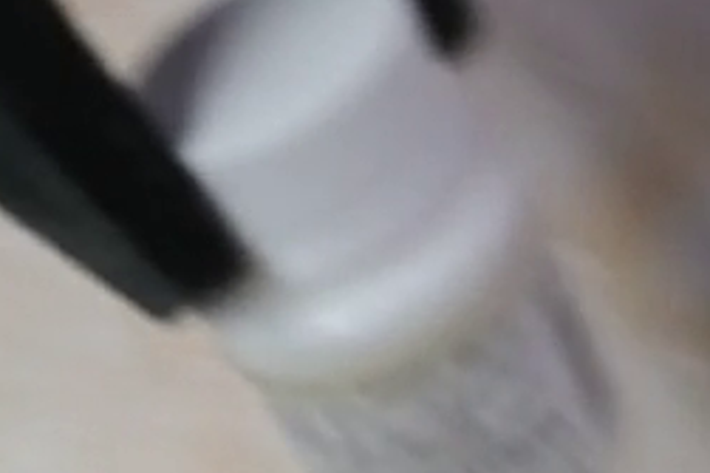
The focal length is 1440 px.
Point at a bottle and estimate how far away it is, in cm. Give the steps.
Position in the image: (408, 335)
Opposite edges: (235, 363), (517, 184)
Apparent span = √((517 - 235)² + (363 - 184)²) = 334 px
Physical span ≈ 2.9 cm
Depth = focal length · physical span / apparent span = 1440 · 2.9 / 334 = 12.5 cm
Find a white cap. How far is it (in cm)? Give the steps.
Position in the image: (306, 97)
Opposite edges: (208, 187), (429, 40)
Apparent span = √((429 - 208)² + (187 - 40)²) = 265 px
Physical span ≈ 2.2 cm
Depth = focal length · physical span / apparent span = 1440 · 2.2 / 265 = 12.0 cm
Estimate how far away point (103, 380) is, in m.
0.29
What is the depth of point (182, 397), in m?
0.29
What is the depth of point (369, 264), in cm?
11.5
